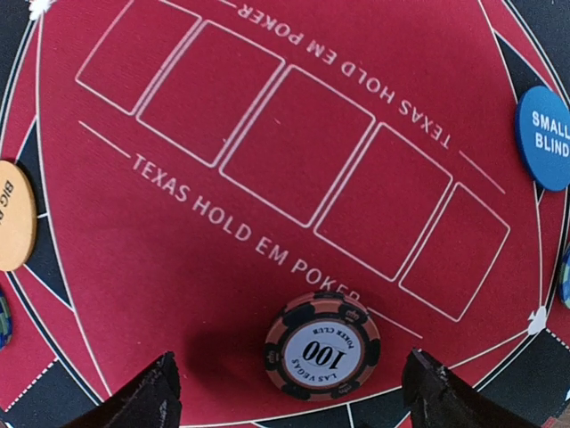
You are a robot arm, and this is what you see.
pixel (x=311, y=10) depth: 9.6 cm
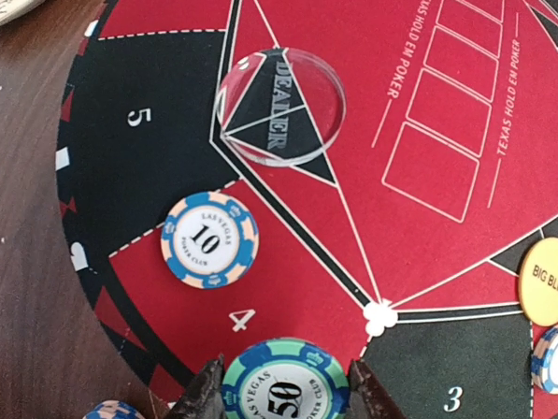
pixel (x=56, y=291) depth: 14.2 cm
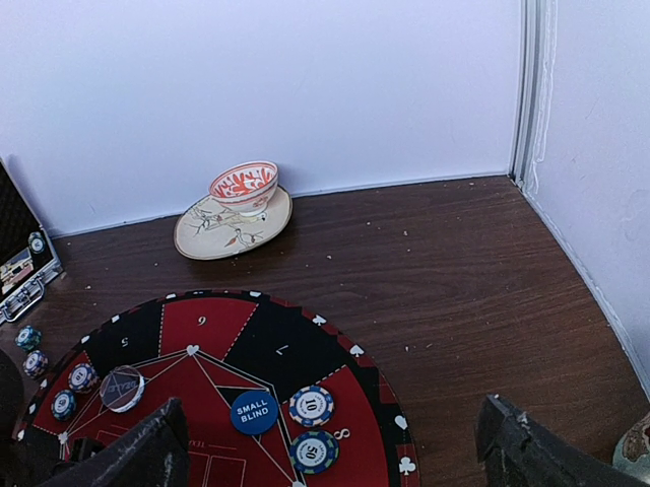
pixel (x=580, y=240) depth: 43.8 cm
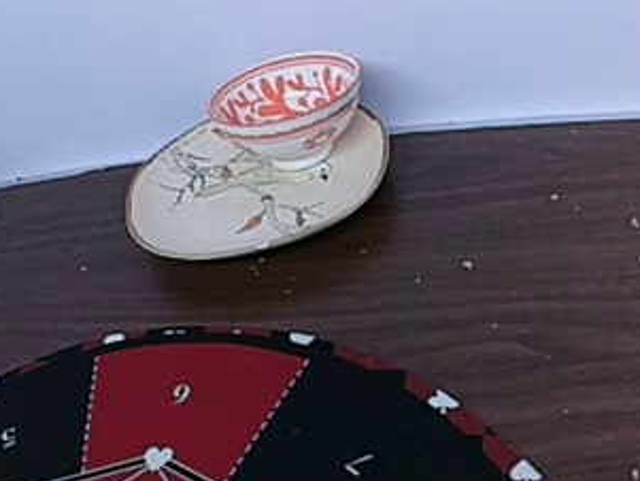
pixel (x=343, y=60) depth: 53.9 cm
